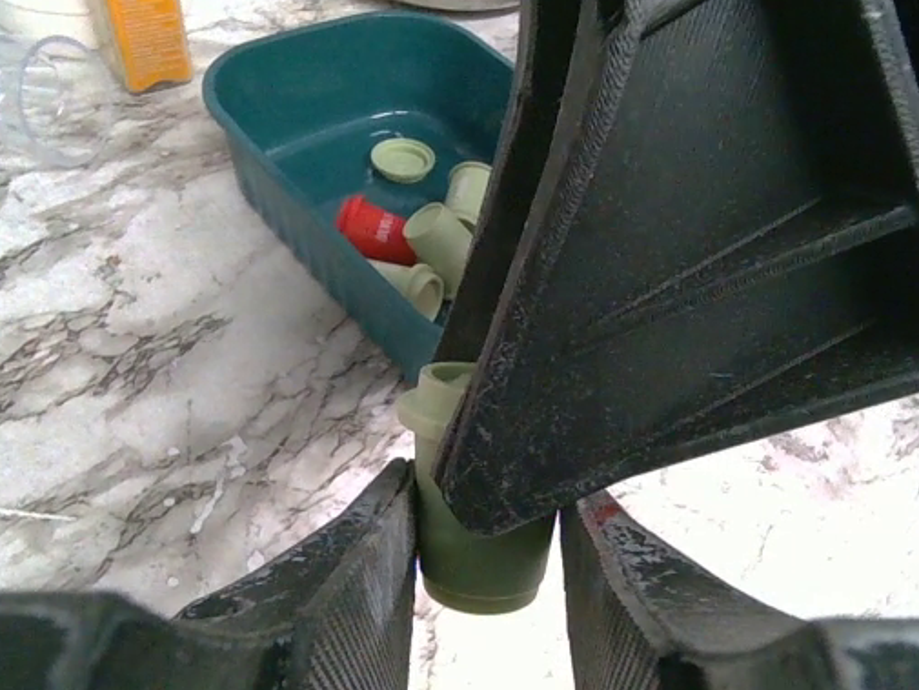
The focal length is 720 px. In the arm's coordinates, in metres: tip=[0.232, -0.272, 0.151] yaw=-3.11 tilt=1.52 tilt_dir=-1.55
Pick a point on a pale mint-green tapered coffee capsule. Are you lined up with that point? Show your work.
Pale mint-green tapered coffee capsule: pixel (477, 574)
Spot straight below the gripper: (469, 476)
Gap right in the picture ~ 0.001 m
Gap up in the picture ~ -0.023 m
Picture right, in the arm's axes = (cos(yaw), sin(yaw)) = (cos(-3.11), sin(-3.11)) = (-1.000, -0.032)
Picture up, in the arm's axes = (-sin(yaw), cos(yaw)) = (0.032, -1.000)
Move = gap right * picture right + gap up * picture up = 0.001 * (-1.000, -0.032) + (-0.023) * (0.032, -1.000) = (-0.002, 0.023) m
New position = tip + move = (0.232, -0.272) + (-0.002, 0.023) = (0.230, -0.249) m
Length of the move = sqrt((-0.002)**2 + 0.023**2) = 0.023 m
Lined up (within 0.02 m)? 0.023 >= 0.02, so no
